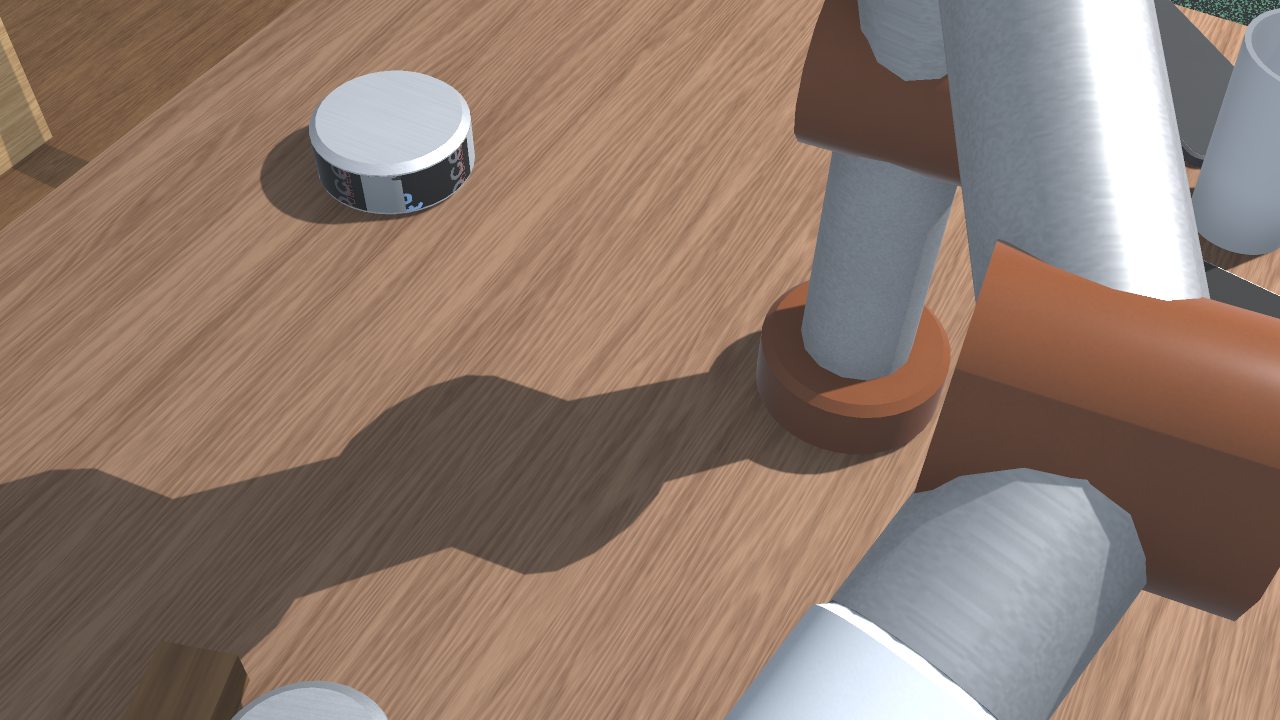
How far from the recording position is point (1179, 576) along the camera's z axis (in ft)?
0.851

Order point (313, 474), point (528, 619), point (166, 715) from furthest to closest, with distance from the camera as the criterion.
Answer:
point (313, 474), point (528, 619), point (166, 715)

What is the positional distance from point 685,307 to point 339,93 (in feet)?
0.732

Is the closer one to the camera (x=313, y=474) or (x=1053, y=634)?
(x=1053, y=634)

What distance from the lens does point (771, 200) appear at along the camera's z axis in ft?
2.234

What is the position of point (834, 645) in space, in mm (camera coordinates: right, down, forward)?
(39, 58, 254)

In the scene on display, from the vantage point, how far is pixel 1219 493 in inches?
9.75

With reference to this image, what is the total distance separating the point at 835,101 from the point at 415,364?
25.5cm

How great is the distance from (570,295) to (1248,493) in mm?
421

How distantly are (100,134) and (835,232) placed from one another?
5.853 feet

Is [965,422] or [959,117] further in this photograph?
[959,117]

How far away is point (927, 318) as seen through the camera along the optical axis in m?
0.581

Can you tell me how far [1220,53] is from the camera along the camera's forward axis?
2.489 ft

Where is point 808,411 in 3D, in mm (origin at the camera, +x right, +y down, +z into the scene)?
(74, 23, 556)

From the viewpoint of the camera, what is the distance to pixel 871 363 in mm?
547

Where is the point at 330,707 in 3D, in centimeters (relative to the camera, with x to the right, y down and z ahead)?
(-8.6, 9.6, 35.0)

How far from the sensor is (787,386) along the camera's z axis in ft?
1.829

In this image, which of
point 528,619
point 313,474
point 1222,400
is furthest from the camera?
point 313,474

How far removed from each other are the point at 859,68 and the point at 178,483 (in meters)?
0.342

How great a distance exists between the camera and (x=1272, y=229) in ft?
2.112

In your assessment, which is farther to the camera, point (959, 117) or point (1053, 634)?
point (959, 117)

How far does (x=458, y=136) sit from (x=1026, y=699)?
48.0cm

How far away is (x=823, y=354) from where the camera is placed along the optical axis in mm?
554
